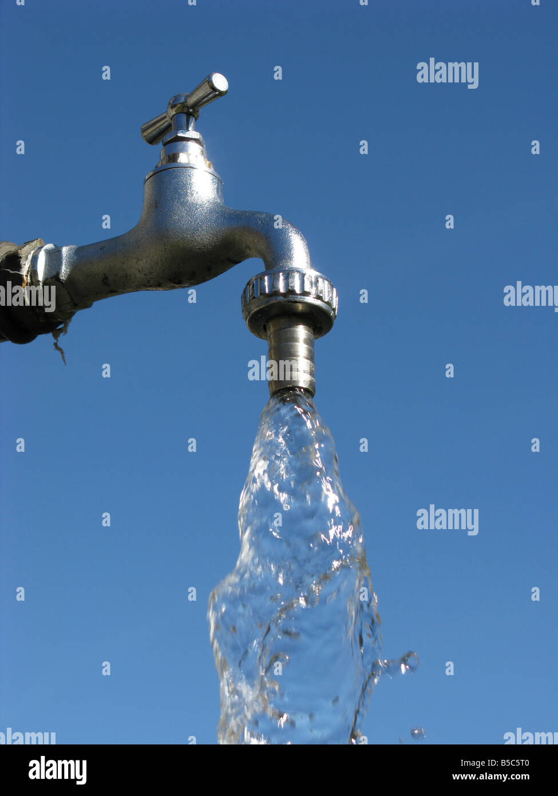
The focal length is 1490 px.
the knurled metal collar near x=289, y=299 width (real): 3 cm
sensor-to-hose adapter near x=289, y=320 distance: 51 cm
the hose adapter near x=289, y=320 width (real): 3 cm
